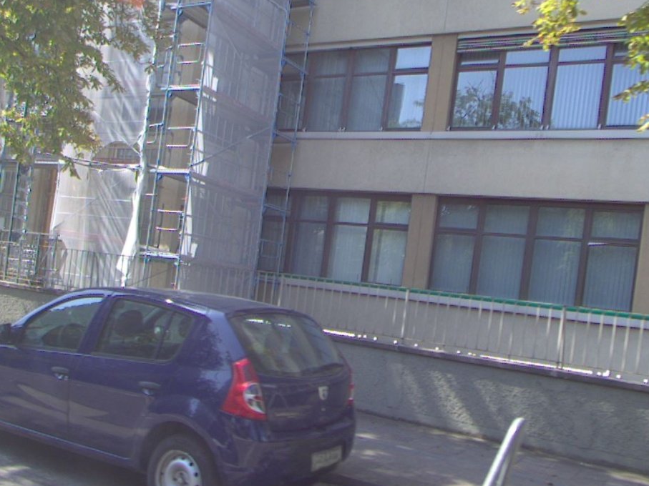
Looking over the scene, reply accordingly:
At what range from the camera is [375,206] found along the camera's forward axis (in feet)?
65.9

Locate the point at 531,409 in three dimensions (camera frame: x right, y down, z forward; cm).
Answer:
(243, 189, 819)

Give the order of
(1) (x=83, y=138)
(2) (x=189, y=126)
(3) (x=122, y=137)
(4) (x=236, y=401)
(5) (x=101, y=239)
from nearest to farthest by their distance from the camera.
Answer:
(4) (x=236, y=401), (1) (x=83, y=138), (2) (x=189, y=126), (5) (x=101, y=239), (3) (x=122, y=137)

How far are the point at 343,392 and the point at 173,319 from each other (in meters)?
1.41

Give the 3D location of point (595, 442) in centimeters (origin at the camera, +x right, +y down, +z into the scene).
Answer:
(306, 217, 781)

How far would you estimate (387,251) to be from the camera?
20.0 metres

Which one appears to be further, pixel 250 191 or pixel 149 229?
pixel 250 191

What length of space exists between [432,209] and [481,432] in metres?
11.1

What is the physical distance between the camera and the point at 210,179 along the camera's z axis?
17971 mm

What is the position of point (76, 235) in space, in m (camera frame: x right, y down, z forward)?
(-6.70, -0.18, 19.18)

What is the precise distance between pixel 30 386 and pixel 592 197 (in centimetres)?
1449

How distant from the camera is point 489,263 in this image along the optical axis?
18503 mm

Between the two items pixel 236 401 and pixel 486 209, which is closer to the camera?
pixel 236 401

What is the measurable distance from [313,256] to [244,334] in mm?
16332

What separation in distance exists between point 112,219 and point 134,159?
271 centimetres

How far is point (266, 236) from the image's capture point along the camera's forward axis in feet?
72.8

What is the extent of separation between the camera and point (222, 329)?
15.9ft

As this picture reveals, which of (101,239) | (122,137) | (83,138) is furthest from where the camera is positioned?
(122,137)

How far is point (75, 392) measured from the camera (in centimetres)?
520

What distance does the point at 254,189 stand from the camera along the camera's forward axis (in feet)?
64.0

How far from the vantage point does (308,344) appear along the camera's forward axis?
5.43 m

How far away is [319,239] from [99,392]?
53.2 feet

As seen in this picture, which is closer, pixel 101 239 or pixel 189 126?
pixel 189 126
